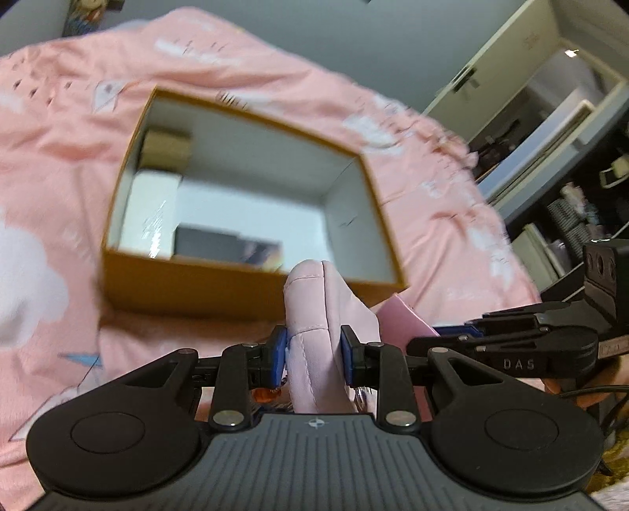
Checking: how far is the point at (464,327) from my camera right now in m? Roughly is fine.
0.23
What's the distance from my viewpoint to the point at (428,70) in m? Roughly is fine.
1.67
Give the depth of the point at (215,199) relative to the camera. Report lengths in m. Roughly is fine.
0.36
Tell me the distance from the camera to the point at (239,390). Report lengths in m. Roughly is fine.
0.07
